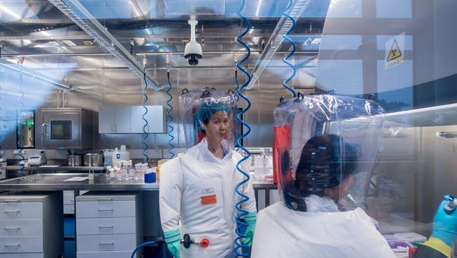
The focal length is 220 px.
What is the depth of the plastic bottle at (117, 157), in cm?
408.6
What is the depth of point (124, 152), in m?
4.30
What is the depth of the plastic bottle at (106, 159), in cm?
428.1
